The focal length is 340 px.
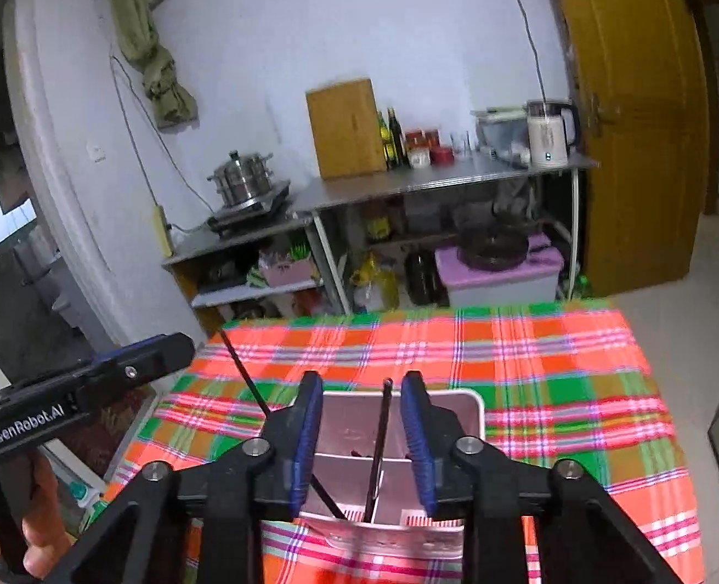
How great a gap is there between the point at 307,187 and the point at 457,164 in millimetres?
682

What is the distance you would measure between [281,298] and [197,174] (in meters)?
0.847

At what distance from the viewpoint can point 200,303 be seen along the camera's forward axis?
4.908ft

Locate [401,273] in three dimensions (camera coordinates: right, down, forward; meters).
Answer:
(0.221, -0.095, 1.762)

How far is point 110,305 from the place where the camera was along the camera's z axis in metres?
1.100

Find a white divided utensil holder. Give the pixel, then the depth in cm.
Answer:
[474,402], 22.4 cm

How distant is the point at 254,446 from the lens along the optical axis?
77mm

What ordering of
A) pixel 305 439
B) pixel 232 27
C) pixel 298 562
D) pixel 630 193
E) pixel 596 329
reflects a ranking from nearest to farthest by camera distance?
pixel 305 439 → pixel 298 562 → pixel 596 329 → pixel 630 193 → pixel 232 27

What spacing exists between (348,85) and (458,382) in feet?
4.569

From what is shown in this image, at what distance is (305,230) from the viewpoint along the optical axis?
1254 millimetres

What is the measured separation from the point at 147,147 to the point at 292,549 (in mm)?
1626

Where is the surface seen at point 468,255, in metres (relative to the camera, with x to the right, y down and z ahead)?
(0.454, -0.155, 1.359)

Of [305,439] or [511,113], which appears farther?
[511,113]

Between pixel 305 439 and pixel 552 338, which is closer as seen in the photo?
pixel 305 439

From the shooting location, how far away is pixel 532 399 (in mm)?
342

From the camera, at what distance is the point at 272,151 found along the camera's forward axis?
1.547 metres

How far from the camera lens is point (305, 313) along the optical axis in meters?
1.641

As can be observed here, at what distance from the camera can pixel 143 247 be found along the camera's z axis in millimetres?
1234
